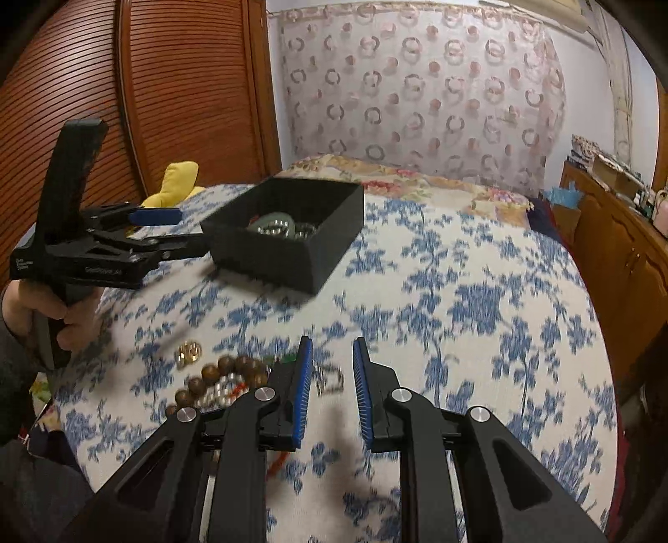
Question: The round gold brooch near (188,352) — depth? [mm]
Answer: Depth: 178 mm.

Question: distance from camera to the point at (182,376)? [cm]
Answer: It's 16.3 cm away.

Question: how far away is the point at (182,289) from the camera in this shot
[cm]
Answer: That's 24.0 cm.

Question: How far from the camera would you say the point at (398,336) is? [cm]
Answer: Approximately 18.4 cm.

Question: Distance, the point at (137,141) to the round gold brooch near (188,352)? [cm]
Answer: Around 89.7 cm, point to point.

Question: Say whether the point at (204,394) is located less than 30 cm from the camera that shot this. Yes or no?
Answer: Yes

